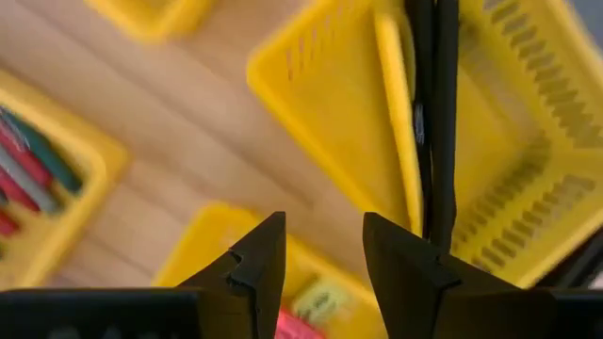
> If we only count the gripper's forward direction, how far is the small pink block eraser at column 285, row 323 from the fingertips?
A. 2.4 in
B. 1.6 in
B
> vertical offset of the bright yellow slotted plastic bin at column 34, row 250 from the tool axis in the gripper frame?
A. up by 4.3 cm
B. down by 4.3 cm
B
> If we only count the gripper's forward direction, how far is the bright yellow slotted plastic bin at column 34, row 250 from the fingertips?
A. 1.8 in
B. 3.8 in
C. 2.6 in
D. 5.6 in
A
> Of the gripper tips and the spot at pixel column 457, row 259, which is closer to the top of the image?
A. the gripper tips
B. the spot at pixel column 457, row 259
A
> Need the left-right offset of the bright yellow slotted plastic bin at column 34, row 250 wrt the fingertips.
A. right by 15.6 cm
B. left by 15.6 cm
B
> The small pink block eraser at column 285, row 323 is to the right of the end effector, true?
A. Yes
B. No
B
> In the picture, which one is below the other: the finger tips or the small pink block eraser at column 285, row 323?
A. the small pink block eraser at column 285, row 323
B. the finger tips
A
